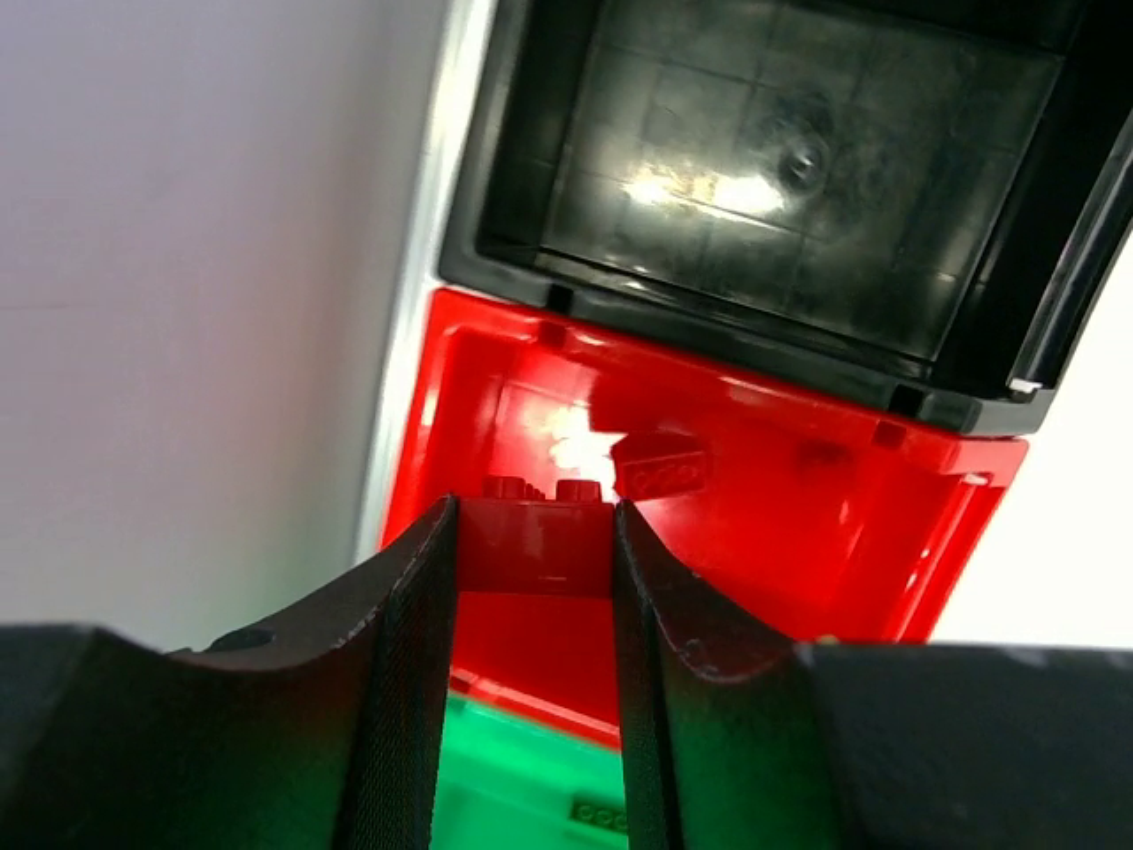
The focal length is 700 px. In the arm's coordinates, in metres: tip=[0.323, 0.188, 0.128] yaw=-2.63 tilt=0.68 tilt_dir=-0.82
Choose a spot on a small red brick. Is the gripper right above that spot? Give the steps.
Small red brick: pixel (531, 540)
Spot straight below the gripper: (536, 511)
Error right in the image: about 0.003 m
Error up in the image: about -0.001 m
Image right, in the arm's axes = (cos(yaw), sin(yaw)) = (cos(-2.63), sin(-2.63)) = (-0.872, -0.490)
Image up, in the arm's axes = (-sin(yaw), cos(yaw)) = (0.490, -0.872)
Move = error right * image right + error up * image up = 0.003 * (-0.872, -0.490) + (-0.001) * (0.490, -0.872) = (-0.003, -0.001) m
Goal = tip + move = (0.323, 0.188) + (-0.003, -0.001) = (0.320, 0.187) m
Length of the move = sqrt((-0.003)^2 + (-0.001)^2) = 0.003 m
Lined up (within 0.02 m)? 0.003 < 0.02, so yes
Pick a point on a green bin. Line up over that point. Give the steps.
Green bin: pixel (514, 780)
Spot straight below the gripper: (536, 511)
Error right in the image: about -0.040 m
Error up in the image: about -0.176 m
Image right, in the arm's axes = (cos(yaw), sin(yaw)) = (cos(-2.63), sin(-2.63)) = (-0.872, -0.490)
Image up, in the arm's axes = (-sin(yaw), cos(yaw)) = (0.490, -0.872)
Move = error right * image right + error up * image up = -0.040 * (-0.872, -0.490) + (-0.176) * (0.490, -0.872) = (-0.051, 0.173) m
Goal = tip + move = (0.323, 0.188) + (-0.051, 0.173) = (0.272, 0.361) m
Length of the move = sqrt((-0.051)^2 + 0.173^2) = 0.180 m
Lined up already (within 0.02 m)? 0.180 >= 0.02, so no
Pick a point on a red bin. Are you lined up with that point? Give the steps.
Red bin: pixel (797, 514)
Spot straight below the gripper: (536, 511)
Error right in the image: about 0.071 m
Error up in the image: about -0.037 m
Image right, in the arm's axes = (cos(yaw), sin(yaw)) = (cos(-2.63), sin(-2.63)) = (-0.872, -0.490)
Image up, in the arm's axes = (-sin(yaw), cos(yaw)) = (0.490, -0.872)
Move = error right * image right + error up * image up = 0.071 * (-0.872, -0.490) + (-0.037) * (0.490, -0.872) = (-0.080, -0.003) m
Goal = tip + move = (0.323, 0.188) + (-0.080, -0.003) = (0.243, 0.185) m
Length of the move = sqrt((-0.080)^2 + (-0.003)^2) = 0.080 m
Lined up (within 0.02 m)? 0.080 >= 0.02, so no
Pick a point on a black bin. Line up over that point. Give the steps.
Black bin: pixel (744, 160)
Spot straight below the gripper: (536, 511)
Error right in the image: about 0.044 m
Error up in the image: about 0.088 m
Image right, in the arm's axes = (cos(yaw), sin(yaw)) = (cos(-2.63), sin(-2.63)) = (-0.872, -0.490)
Image up, in the arm's axes = (-sin(yaw), cos(yaw)) = (0.490, -0.872)
Move = error right * image right + error up * image up = 0.044 * (-0.872, -0.490) + 0.088 * (0.490, -0.872) = (0.005, -0.098) m
Goal = tip + move = (0.323, 0.188) + (0.005, -0.098) = (0.328, 0.090) m
Length of the move = sqrt(0.005^2 + (-0.098)^2) = 0.098 m
Lined up already (within 0.02 m)? 0.098 >= 0.02, so no
